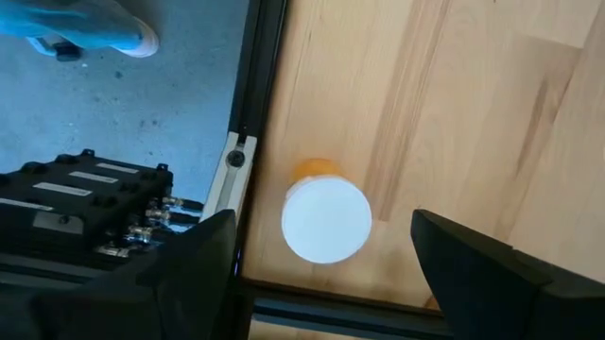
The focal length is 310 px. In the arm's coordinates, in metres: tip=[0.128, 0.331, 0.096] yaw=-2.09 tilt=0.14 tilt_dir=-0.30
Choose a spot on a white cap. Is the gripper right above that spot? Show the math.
White cap: pixel (326, 213)
Going straight down, the gripper lands at: (326, 190)
Offset right in the picture ≈ 0.000 m
Offset up in the picture ≈ -0.012 m
Picture right, in the arm's axes = (cos(yaw), sin(yaw)) = (cos(-2.09), sin(-2.09)) = (-0.496, -0.868)
Picture up, in the arm's axes = (-sin(yaw), cos(yaw)) = (0.868, -0.496)
Move = offset right × picture right + offset up × picture up = 0.000 × (-0.496, -0.868) + (-0.012) × (0.868, -0.496) = (-0.010, 0.006) m
Goal = tip + move = (0.128, 0.331) + (-0.010, 0.006) = (0.118, 0.337) m
Length of the move = √((-0.010)² + 0.006²) = 0.012 m
Lined up (within 0.02 m)? 0.012 < 0.02, so yes
